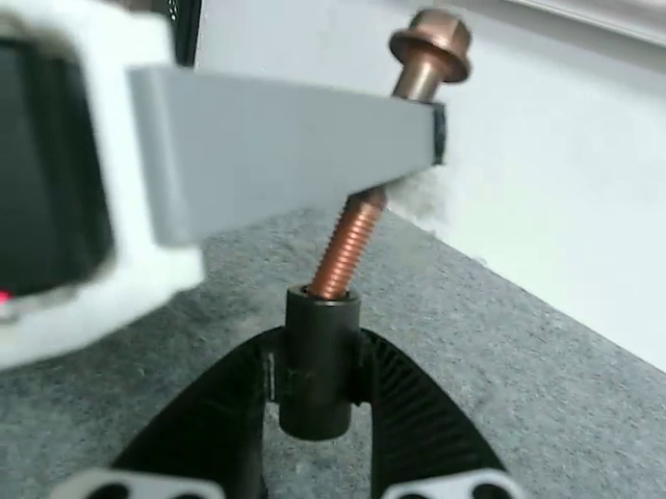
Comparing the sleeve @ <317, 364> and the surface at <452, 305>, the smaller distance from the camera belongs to the sleeve @ <317, 364>.
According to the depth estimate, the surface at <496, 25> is 42.6 centimeters from the camera.
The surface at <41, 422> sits 21.7 centimeters from the camera.
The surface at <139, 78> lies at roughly 6.3 centimeters from the camera.
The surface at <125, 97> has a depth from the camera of 6.3 centimeters.
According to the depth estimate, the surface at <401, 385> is 10.4 centimeters from the camera.
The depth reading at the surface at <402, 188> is 52.8 centimeters.
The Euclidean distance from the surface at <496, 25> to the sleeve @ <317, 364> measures 41.2 centimeters.
